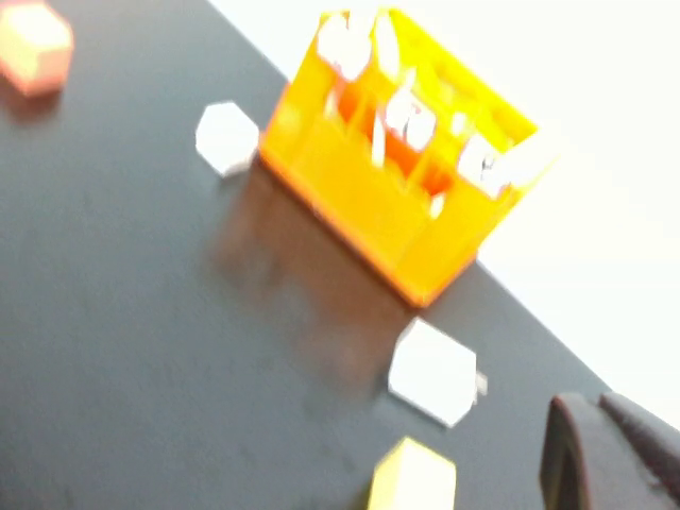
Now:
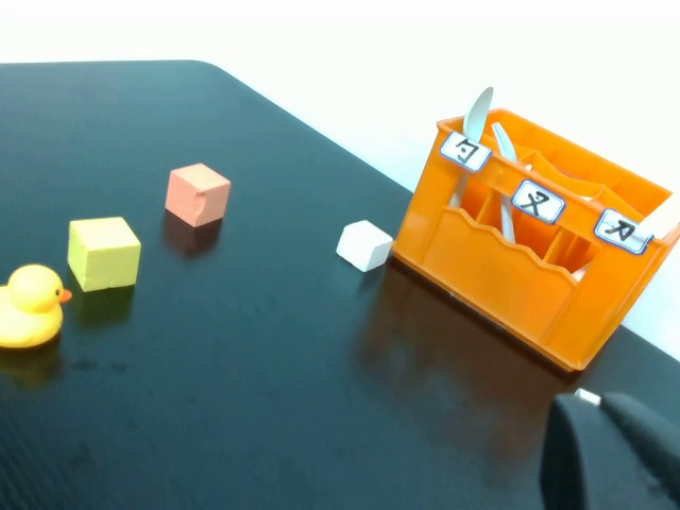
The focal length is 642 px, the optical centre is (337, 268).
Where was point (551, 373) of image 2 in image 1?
[399, 302]
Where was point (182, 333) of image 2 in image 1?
out of view
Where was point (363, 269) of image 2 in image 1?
[222, 167]
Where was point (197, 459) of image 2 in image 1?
out of view
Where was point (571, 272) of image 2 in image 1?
[430, 200]
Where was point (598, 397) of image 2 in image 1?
[438, 329]
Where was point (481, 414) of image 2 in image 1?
[318, 339]
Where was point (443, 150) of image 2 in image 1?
[321, 49]
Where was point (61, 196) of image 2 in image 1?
out of view
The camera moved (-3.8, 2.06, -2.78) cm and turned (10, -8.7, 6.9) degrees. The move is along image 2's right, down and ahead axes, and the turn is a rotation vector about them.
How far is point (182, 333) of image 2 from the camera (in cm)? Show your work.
In image 1: out of view, so can't triangulate
Depth ≈ 43.5 cm
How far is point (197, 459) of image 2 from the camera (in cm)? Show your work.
In image 1: out of view, so can't triangulate
Depth ≈ 35.6 cm
